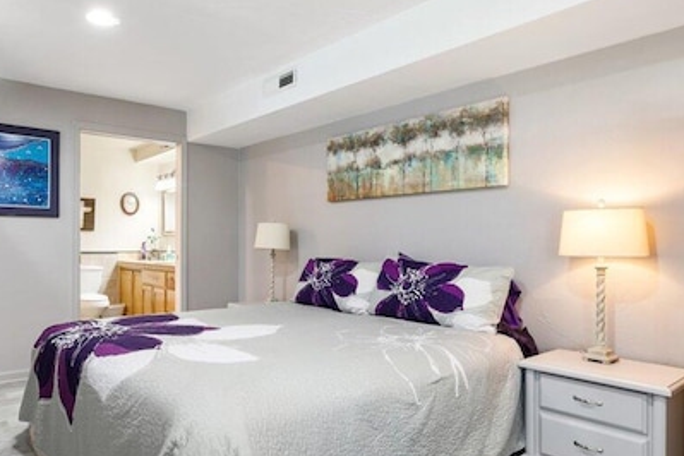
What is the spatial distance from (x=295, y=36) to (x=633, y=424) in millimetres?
2778

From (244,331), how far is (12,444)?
4.94ft

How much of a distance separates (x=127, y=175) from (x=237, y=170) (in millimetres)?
2502

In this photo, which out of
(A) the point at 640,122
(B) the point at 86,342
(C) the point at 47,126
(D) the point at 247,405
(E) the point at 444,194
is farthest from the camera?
(C) the point at 47,126

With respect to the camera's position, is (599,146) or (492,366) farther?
(599,146)

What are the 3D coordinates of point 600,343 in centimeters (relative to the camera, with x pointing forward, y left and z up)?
(255, -125, -57)

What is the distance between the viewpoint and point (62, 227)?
4.22m

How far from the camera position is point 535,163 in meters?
3.08

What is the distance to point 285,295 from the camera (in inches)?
192

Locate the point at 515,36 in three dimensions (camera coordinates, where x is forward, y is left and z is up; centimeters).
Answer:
(260, -82, 91)

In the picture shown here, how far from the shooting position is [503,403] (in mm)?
2418

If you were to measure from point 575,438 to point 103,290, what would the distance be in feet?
20.5

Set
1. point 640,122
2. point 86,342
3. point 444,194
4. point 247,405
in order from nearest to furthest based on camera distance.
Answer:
point 247,405 < point 86,342 < point 640,122 < point 444,194

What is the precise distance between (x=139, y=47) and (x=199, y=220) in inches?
80.4

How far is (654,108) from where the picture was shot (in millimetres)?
2650

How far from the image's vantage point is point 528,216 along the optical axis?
121 inches

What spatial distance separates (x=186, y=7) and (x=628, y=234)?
2.54m

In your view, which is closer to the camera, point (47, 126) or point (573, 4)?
point (573, 4)

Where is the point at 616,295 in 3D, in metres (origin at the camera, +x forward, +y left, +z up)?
(2.72, -1.40, -0.36)

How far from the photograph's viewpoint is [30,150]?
4073mm

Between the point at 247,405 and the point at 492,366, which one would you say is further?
the point at 492,366

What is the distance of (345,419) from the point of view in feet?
5.48

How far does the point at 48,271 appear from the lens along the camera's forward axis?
413 cm
